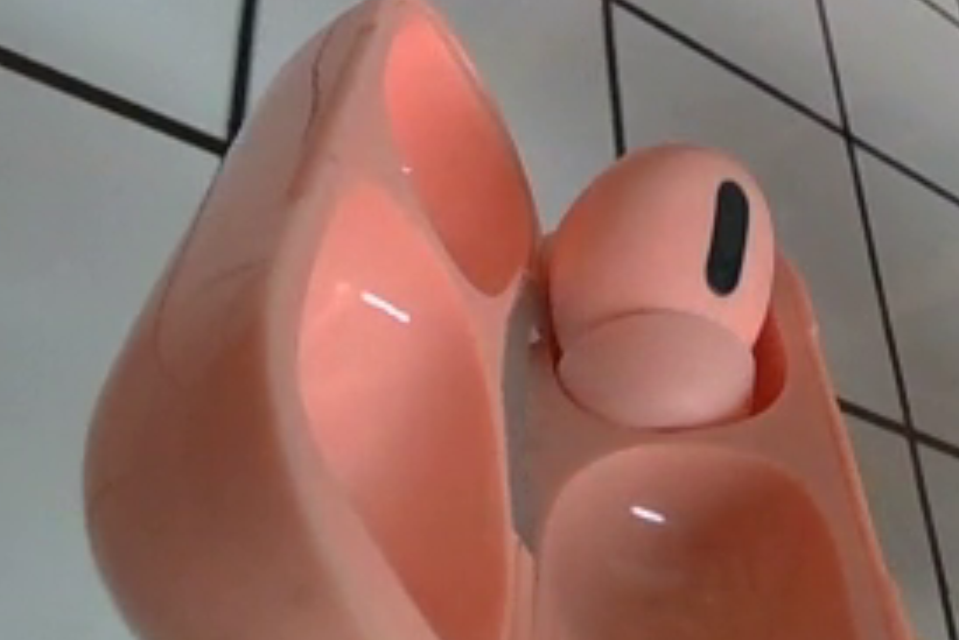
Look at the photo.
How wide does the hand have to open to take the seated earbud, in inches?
0.6
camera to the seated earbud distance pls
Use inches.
3.4
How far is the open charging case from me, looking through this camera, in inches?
2.8
